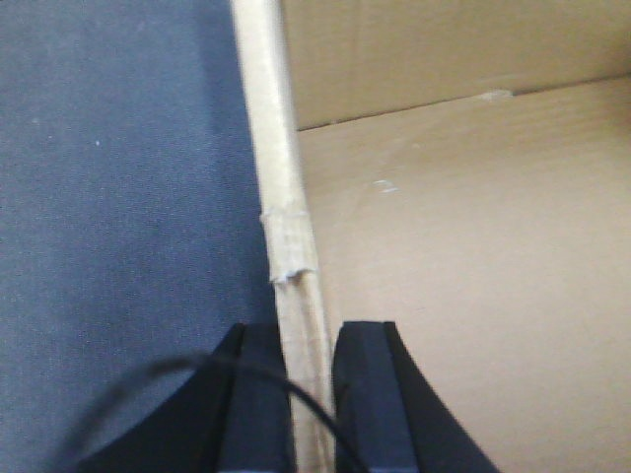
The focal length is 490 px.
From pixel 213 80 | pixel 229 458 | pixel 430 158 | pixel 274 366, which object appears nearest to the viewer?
pixel 229 458

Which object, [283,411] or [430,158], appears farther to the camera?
[430,158]

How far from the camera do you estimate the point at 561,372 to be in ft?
0.920

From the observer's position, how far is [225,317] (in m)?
0.317

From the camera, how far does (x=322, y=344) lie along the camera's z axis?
10.0 centimetres

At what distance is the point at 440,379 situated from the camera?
0.907ft

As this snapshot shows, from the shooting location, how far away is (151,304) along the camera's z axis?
0.329 m

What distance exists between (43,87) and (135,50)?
0.257 ft

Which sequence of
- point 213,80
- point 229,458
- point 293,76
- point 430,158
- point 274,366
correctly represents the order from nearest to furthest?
1. point 229,458
2. point 274,366
3. point 293,76
4. point 430,158
5. point 213,80

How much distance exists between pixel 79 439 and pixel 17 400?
2.02 inches

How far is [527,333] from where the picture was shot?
0.946 feet

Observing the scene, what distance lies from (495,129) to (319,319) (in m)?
0.280

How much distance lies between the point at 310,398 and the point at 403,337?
0.203m

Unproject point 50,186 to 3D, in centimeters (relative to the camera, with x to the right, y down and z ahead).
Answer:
(-18.9, -2.3, 36.7)

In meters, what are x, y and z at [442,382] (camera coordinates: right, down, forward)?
(0.077, 0.093, 0.276)

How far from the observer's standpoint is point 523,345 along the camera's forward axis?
11.25 inches

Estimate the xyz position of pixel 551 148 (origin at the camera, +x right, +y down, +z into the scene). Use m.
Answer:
(0.166, -0.046, 0.333)

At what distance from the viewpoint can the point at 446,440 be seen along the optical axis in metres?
0.073

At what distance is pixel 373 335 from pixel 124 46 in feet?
1.265

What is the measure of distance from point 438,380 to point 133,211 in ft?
0.778

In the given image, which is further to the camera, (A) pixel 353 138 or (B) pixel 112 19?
(B) pixel 112 19

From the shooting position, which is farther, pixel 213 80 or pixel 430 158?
pixel 213 80

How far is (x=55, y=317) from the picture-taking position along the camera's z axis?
1.077 ft
